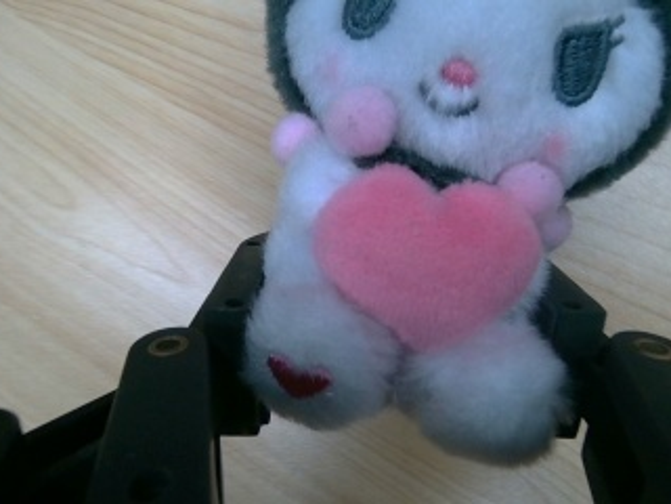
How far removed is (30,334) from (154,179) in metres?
0.070

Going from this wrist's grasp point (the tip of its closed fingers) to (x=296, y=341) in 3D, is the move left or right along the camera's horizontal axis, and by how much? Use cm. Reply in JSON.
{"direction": "left", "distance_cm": 1.7}

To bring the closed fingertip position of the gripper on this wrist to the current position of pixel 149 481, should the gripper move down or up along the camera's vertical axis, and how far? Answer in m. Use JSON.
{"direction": "down", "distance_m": 0.018}

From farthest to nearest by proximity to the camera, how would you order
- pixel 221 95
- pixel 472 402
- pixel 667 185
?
pixel 221 95, pixel 667 185, pixel 472 402

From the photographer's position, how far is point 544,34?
62 mm

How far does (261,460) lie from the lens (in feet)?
0.481

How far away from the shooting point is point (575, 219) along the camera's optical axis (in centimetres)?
13.3

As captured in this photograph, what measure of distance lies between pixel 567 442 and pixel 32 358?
17.7 cm

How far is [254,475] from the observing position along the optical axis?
147mm

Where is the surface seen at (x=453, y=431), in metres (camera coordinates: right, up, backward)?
(0.018, -0.027, -0.067)

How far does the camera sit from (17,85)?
162mm

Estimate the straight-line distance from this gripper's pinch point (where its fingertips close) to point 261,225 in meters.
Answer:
0.052

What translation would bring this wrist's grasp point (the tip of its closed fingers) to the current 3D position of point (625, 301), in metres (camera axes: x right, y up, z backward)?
(0.074, -0.008, -0.018)

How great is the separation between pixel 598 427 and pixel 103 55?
17.6 centimetres

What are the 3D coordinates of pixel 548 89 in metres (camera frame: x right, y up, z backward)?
(0.031, 0.023, -0.064)

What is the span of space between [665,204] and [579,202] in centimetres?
2.4

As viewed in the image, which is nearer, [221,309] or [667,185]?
[221,309]

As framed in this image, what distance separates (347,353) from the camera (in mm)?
68

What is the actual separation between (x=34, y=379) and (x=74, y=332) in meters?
0.022

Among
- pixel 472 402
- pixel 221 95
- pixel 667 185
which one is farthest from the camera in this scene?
pixel 221 95

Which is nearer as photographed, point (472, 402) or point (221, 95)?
point (472, 402)

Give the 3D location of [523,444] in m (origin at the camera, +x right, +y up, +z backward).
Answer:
(0.028, -0.029, -0.067)

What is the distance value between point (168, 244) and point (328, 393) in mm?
102

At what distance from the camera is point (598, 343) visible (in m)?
0.074

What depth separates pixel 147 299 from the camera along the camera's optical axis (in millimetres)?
153

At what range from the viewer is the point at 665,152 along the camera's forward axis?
12.9 cm
